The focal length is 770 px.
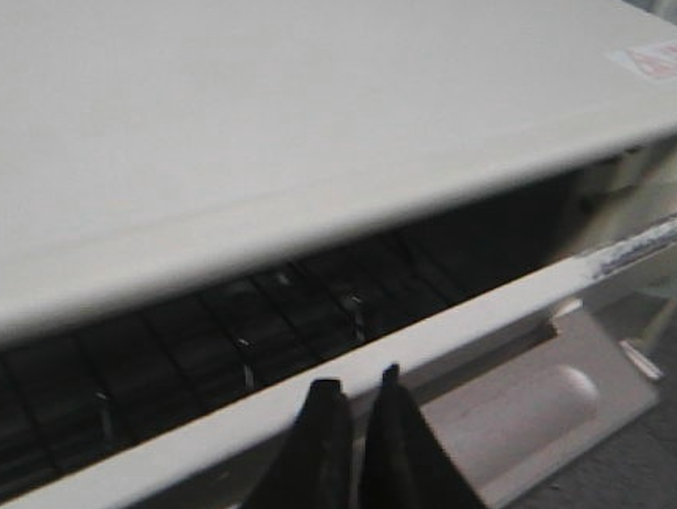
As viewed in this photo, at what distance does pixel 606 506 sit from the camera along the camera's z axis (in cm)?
32.1

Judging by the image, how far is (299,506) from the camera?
0.082 m

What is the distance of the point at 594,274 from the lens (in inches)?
8.30

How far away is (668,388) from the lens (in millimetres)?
375

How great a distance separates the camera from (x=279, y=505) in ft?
0.269

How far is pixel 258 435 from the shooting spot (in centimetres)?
13.1

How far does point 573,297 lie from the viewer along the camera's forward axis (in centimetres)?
20.9

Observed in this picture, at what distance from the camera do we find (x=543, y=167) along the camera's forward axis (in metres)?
0.221

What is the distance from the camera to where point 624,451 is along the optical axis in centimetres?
34.4
